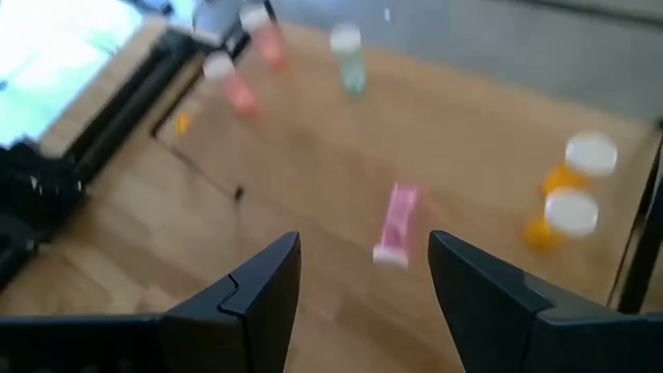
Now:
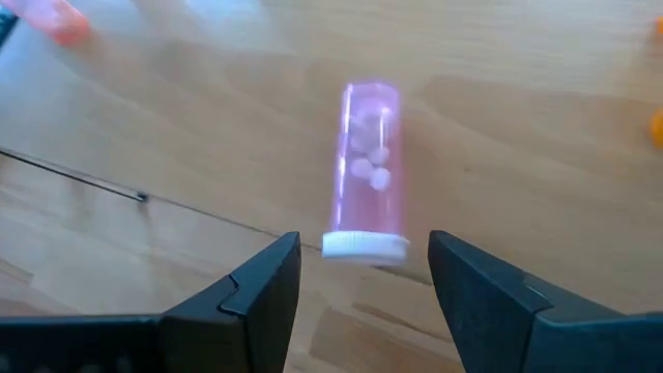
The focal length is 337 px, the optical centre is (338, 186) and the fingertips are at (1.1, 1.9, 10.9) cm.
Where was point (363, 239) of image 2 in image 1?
[392, 254]
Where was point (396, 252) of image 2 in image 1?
[405, 263]
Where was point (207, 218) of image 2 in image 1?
[284, 218]
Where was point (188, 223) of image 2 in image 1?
[266, 218]
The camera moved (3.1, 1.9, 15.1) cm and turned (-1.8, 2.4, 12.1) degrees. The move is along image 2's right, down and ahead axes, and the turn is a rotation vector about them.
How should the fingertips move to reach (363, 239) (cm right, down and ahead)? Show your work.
In image 1: (392, 254)
Lens distortion: small, but the shift is too small to rely on once the turn is undone
Depth by eye ≈ 10.1 cm
Right of the camera = (x − centre x) × depth / focal length = (363 − 338) × 10.1 / 337 = 0.7 cm
Down from the camera = (y − centre y) × depth / focal length = (239 − 186) × 10.1 / 337 = 1.6 cm
From the fingertips = (right, down, depth) − fingertips = (0.7, 1.6, 10.1) − (1.1, 1.9, 10.9) = (-0.4, -0.3, -0.8) cm
Would closing now pinch that exact spot? yes
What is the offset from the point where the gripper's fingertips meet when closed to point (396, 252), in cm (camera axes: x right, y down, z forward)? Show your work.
In image 1: (405, 263)
Lens distortion: small, but the shift is too small to rely on once the turn is undone
Depth by eye ≈ 10.2 cm
Right of the camera = (x − centre x) × depth / focal length = (396 − 338) × 10.2 / 337 = 1.8 cm
Down from the camera = (y − centre y) × depth / focal length = (252 − 186) × 10.2 / 337 = 2.0 cm
From the fingertips = (right, down, depth) − fingertips = (1.8, 2.0, 10.2) − (1.1, 1.9, 10.9) = (0.7, 0.1, -0.7) cm
Would closing now pinch that exact spot? yes
